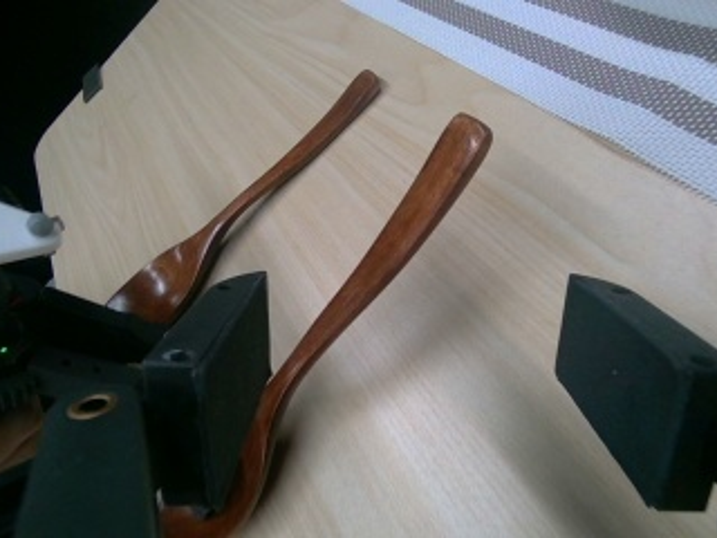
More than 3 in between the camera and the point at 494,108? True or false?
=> True
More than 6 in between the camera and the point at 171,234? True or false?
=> True
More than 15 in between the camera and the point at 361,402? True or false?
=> False
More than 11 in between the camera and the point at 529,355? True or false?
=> False
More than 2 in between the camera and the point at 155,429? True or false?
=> True
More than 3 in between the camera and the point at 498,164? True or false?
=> True
